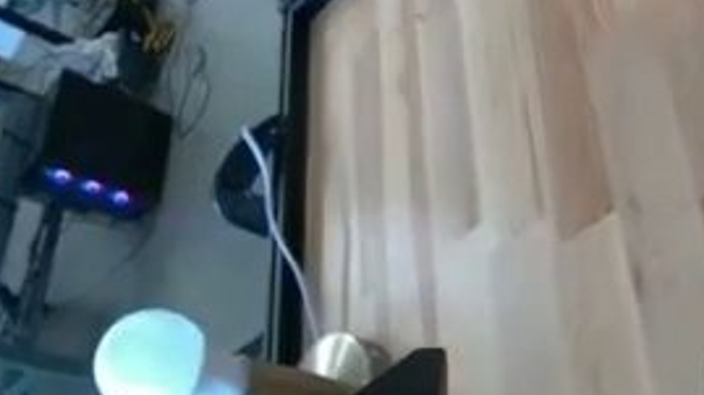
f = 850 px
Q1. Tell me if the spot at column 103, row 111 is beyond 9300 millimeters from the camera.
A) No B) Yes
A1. A) No

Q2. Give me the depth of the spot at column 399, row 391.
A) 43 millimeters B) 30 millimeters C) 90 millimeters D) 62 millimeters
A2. C) 90 millimeters

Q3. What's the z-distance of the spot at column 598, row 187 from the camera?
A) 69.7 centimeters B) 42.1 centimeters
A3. B) 42.1 centimeters

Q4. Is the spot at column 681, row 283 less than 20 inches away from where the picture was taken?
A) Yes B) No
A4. A) Yes

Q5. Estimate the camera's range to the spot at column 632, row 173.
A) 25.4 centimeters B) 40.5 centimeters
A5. B) 40.5 centimeters

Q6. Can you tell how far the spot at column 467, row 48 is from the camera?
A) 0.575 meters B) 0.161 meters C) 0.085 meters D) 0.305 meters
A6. A) 0.575 meters

